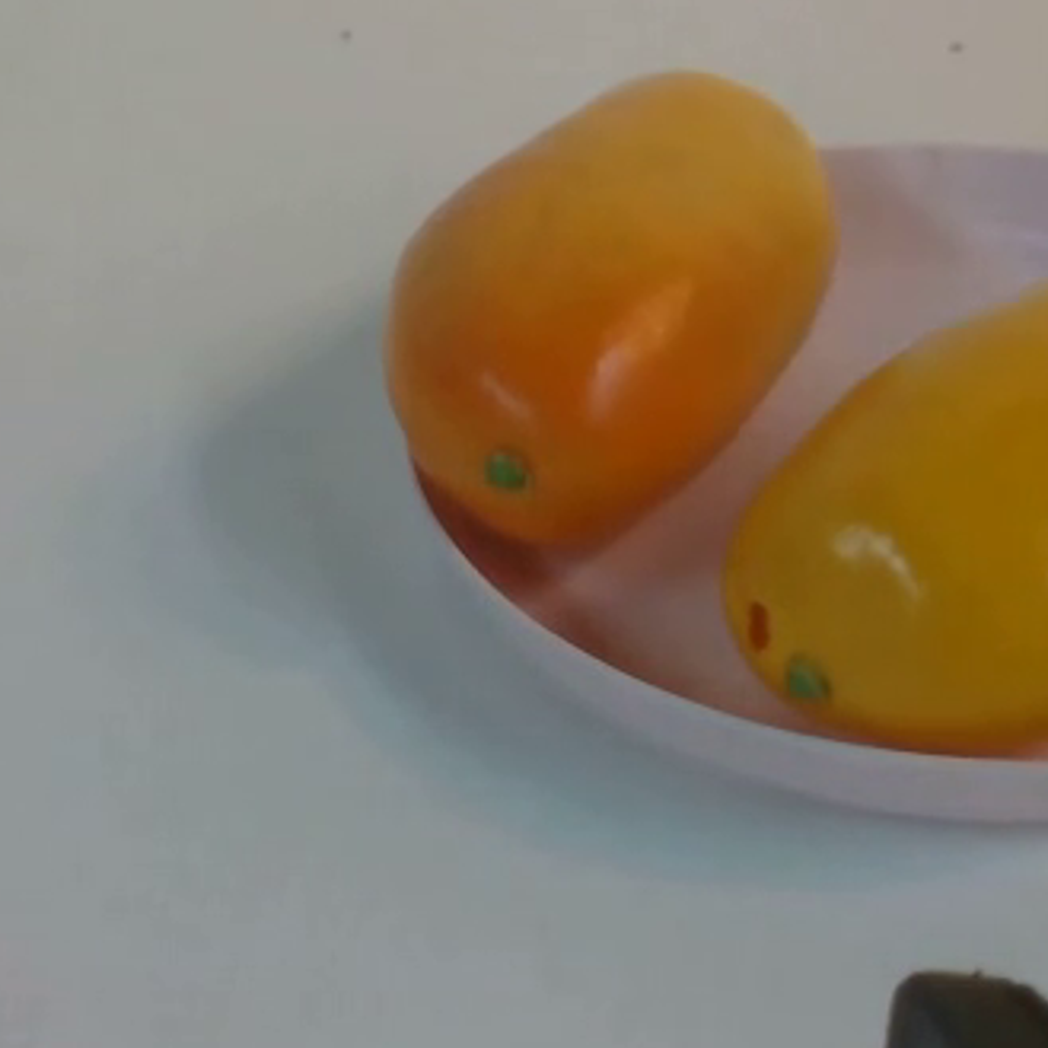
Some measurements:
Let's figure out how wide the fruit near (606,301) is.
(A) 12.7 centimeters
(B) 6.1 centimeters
B

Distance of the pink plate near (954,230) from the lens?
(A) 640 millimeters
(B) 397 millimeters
B

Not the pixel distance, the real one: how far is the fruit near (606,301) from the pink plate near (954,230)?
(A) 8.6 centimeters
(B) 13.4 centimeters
B

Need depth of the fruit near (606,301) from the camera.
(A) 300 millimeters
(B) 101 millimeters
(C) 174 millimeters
A

